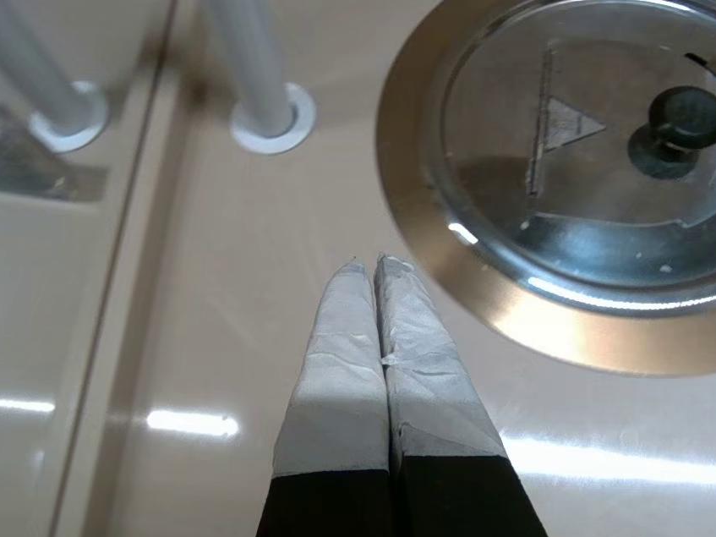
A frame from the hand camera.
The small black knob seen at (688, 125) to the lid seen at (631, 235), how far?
7.0 centimeters
